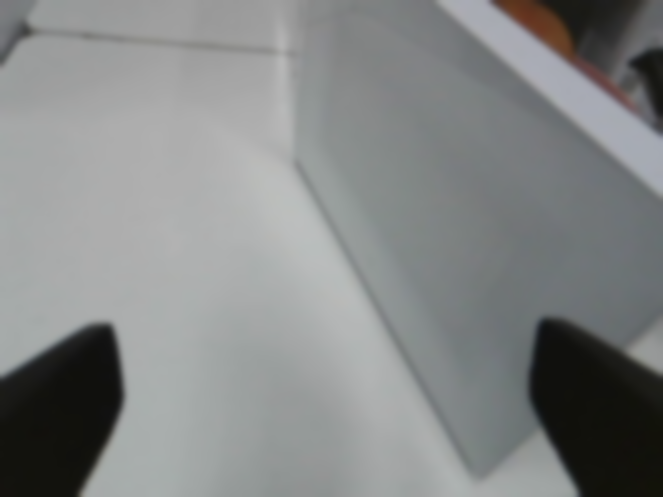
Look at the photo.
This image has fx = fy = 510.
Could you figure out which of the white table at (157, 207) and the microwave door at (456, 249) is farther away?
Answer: the white table
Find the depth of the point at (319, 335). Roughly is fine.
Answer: about 417 millimeters
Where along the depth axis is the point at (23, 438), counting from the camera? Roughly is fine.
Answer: about 84 millimeters
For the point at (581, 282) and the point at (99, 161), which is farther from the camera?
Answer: the point at (99, 161)
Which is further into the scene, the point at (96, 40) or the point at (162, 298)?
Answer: the point at (96, 40)
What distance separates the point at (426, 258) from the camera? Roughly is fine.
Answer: about 343 millimeters
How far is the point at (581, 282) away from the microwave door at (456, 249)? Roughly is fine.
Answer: about 90 millimeters
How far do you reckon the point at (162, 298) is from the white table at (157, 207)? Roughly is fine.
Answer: about 107 millimeters
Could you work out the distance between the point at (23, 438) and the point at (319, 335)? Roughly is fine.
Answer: about 340 millimeters
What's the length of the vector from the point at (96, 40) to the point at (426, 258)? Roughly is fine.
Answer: about 572 millimeters
